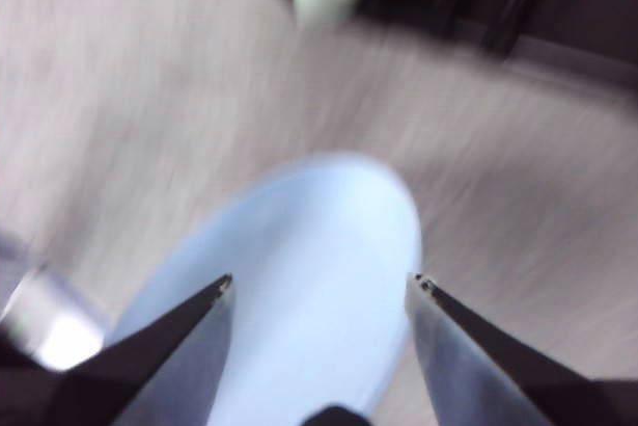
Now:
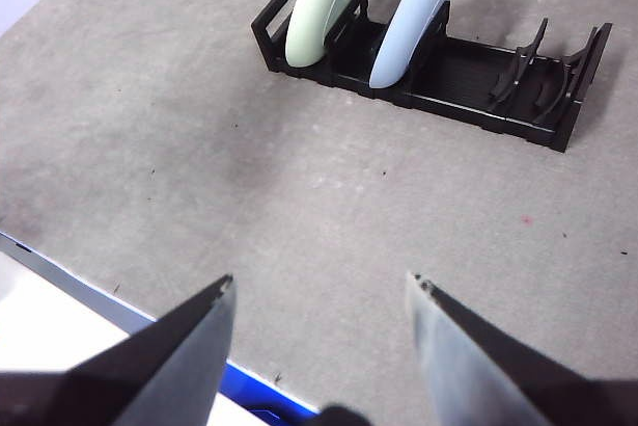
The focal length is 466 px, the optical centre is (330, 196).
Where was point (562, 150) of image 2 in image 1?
out of view
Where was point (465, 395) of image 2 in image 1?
on the gripper
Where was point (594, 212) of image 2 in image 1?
out of view
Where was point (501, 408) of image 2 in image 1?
on the gripper
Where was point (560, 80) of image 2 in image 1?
out of view
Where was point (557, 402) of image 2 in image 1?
on the gripper
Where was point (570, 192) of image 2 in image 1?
out of view
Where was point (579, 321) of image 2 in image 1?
out of view
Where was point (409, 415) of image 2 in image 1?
out of view
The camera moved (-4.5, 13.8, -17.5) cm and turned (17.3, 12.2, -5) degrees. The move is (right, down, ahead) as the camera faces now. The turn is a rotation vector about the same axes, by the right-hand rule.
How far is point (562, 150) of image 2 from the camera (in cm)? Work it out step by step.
Same point in image 1: out of view, so can't triangulate
Depth by eye ≈ 50.6 cm
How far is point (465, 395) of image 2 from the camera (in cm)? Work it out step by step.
Same point in image 1: it moves with the camera, so can't triangulate
Depth by eye ≈ 9.6 cm
